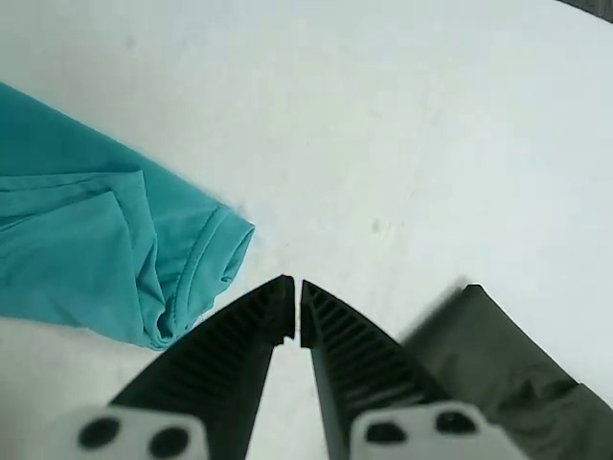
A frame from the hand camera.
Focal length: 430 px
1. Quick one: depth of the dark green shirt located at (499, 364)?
Approx. 302 millimeters.
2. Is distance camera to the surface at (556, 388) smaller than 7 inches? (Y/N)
N.
